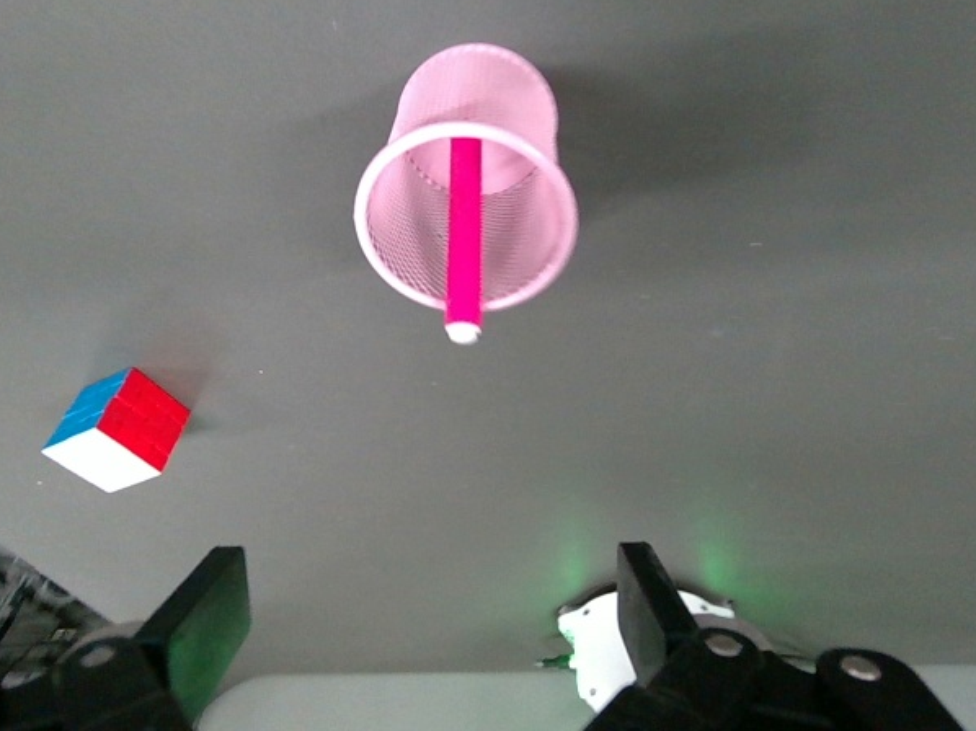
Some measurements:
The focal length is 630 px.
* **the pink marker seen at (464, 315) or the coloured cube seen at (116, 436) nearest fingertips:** The pink marker.
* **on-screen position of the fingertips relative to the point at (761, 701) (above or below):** Above.
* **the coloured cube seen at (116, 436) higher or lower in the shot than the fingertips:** Higher.
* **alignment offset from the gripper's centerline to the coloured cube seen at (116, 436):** 24.1 cm left, 2.5 cm down.
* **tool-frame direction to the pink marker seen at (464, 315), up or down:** Up.
